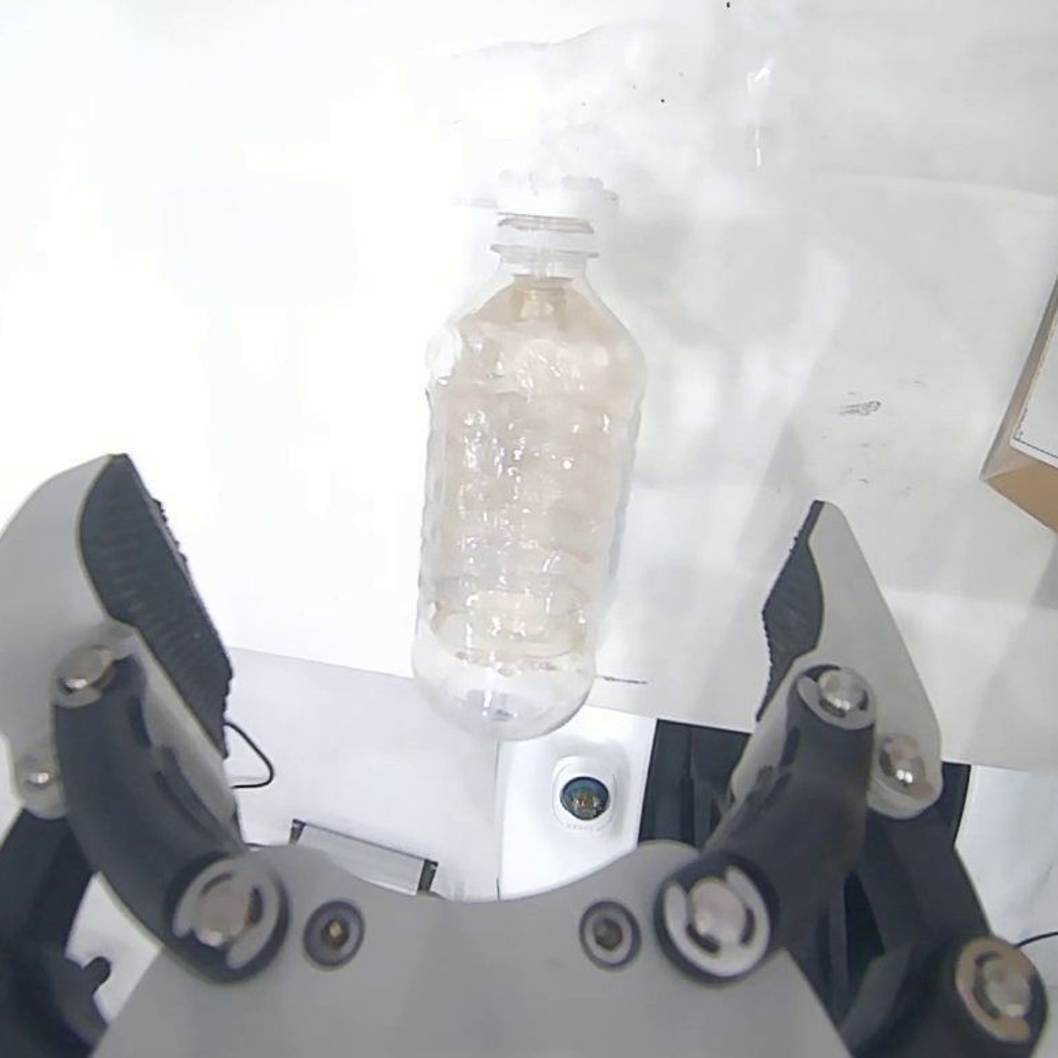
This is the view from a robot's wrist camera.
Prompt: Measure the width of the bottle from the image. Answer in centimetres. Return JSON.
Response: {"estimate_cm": 6.2}

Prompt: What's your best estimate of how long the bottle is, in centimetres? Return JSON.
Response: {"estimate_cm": 17.4}

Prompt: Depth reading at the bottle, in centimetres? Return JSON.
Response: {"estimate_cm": 18.1}

